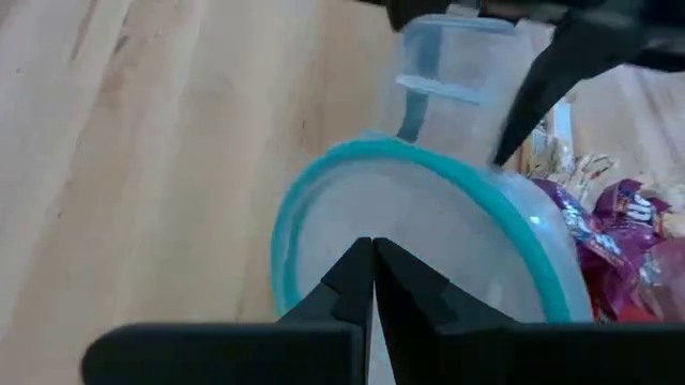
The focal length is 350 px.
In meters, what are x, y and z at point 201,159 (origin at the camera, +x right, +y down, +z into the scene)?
(-0.077, -0.019, 0.185)

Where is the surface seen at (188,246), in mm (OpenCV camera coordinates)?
(-75, 25, 166)

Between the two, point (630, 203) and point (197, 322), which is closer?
point (197, 322)

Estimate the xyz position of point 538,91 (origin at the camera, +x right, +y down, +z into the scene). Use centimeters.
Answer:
(8.7, -4.7, 15.5)

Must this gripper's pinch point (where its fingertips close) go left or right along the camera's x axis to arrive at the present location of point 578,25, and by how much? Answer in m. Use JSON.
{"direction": "right", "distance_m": 0.084}

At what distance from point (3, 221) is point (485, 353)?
19.9cm

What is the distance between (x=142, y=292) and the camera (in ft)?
0.502

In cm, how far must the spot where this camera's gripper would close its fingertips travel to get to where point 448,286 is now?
3.9

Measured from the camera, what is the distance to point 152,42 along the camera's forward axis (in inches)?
8.08

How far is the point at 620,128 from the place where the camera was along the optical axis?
278mm

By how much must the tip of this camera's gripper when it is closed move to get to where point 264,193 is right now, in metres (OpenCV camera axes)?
(-0.053, -0.020, 0.077)

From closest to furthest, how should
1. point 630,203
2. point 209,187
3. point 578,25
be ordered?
point 578,25 < point 209,187 < point 630,203

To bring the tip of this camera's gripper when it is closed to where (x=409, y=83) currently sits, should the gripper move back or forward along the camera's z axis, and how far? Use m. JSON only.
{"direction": "forward", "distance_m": 0.059}

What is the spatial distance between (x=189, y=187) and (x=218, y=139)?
0.105ft

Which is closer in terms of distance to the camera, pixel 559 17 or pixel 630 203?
pixel 559 17

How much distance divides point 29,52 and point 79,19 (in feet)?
0.109

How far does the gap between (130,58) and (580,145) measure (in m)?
0.309

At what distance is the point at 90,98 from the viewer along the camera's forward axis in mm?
182

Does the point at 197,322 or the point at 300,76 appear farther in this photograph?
the point at 300,76

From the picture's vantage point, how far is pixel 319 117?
214 mm

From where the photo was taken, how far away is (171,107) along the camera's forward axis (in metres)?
0.192

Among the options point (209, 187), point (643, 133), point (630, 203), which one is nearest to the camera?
point (209, 187)

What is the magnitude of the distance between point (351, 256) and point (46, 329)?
0.138 m

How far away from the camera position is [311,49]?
23.4 centimetres

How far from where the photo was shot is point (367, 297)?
6.7 cm

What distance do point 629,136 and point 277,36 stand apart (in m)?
0.285

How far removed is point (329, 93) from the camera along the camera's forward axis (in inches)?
8.77
